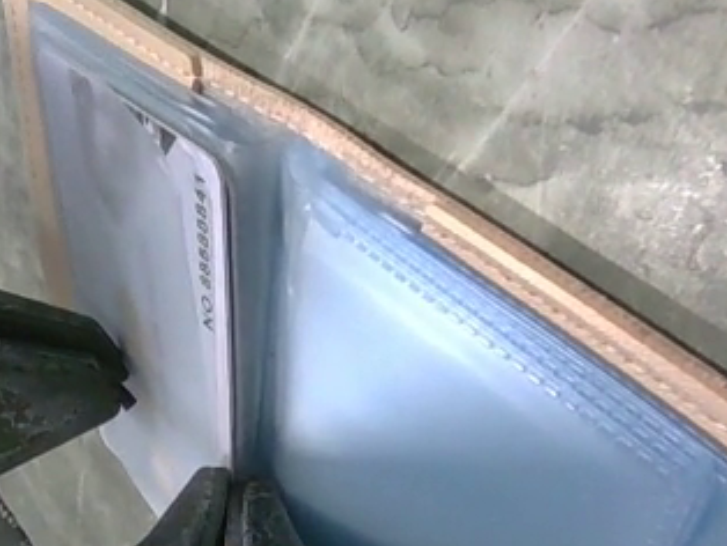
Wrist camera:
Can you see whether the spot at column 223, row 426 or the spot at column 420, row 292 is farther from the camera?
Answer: the spot at column 223, row 426
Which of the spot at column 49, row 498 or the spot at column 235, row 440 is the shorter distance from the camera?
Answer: the spot at column 235, row 440
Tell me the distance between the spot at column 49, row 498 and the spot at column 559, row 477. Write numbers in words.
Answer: two hundred fourteen millimetres
